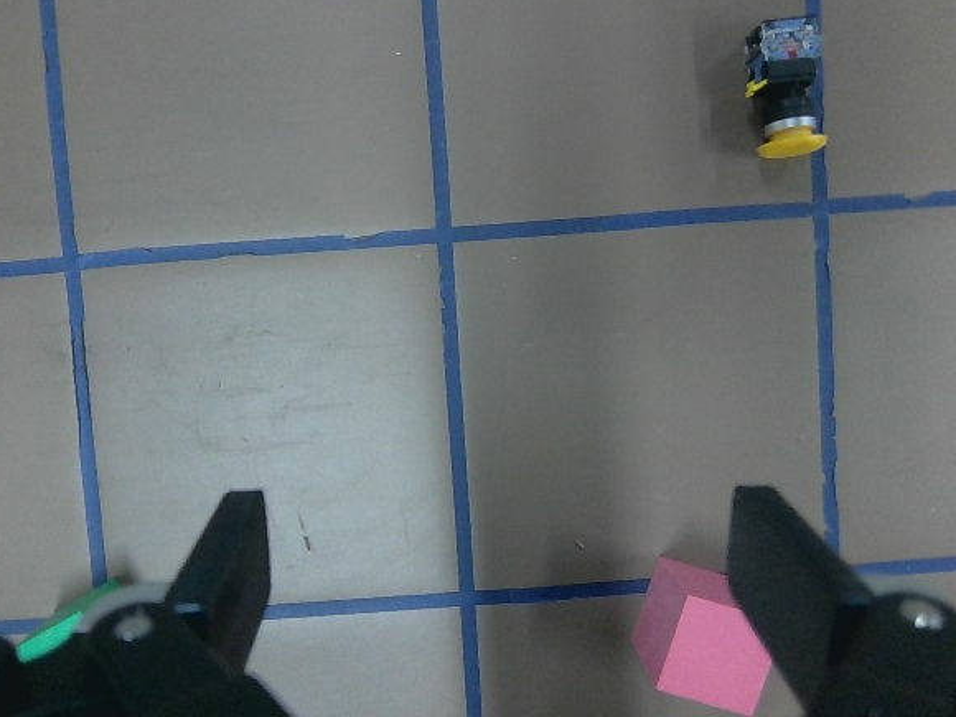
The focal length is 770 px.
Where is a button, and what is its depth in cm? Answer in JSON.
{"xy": [783, 88], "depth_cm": 45.5}
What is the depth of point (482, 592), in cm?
50.5
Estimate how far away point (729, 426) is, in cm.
49.7
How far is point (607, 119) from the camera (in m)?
0.485
